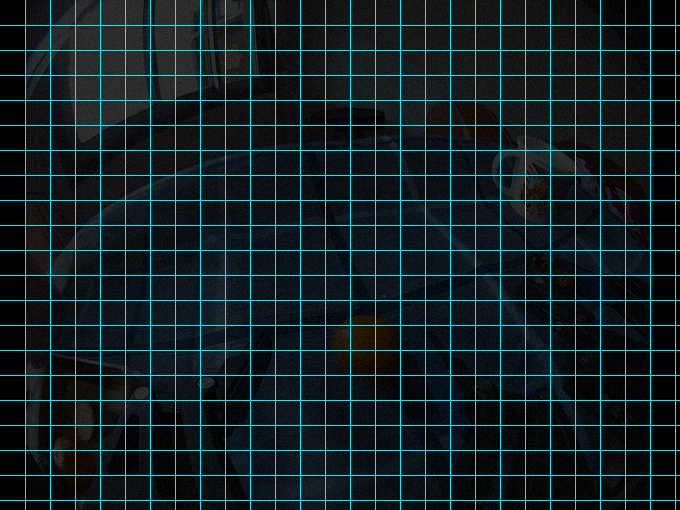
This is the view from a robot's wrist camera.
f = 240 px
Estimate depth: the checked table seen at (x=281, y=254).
20.0cm
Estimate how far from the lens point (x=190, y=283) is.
18.3cm
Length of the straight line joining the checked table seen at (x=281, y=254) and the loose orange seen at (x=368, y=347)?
11.7cm
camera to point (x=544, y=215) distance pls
22.6cm
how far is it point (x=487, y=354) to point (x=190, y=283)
24.0cm
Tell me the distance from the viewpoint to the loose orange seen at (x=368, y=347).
11.7cm
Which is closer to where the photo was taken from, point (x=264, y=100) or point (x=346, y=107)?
point (x=264, y=100)
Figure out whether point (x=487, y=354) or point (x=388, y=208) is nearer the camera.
point (x=487, y=354)
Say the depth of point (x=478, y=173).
27.4cm
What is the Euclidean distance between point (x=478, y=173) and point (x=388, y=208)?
15.6cm
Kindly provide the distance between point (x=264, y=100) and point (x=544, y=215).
209.2cm
